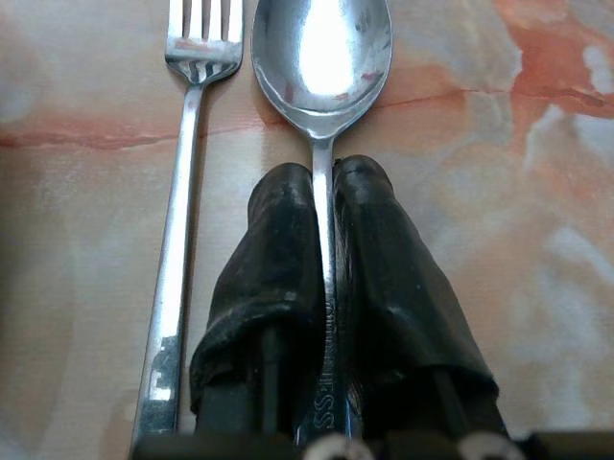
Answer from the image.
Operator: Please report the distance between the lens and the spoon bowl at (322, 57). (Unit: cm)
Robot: 10.8
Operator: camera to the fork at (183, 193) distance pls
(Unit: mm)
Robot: 95
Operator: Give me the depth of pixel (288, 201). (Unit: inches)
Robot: 2.9
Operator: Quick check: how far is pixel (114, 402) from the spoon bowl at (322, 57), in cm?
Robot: 9.9
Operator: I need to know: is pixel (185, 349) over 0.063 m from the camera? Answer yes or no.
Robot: Yes.
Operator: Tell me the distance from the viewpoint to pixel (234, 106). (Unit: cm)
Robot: 11.1
